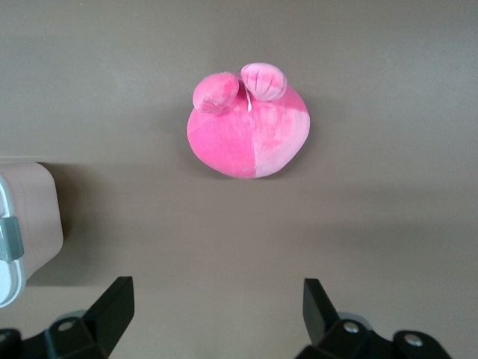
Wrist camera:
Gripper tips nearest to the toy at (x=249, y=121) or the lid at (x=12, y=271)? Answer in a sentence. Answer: The toy is nearer.
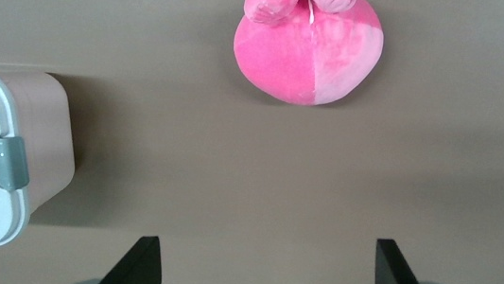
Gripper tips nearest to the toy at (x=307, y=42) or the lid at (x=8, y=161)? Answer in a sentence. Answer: The toy is nearer.
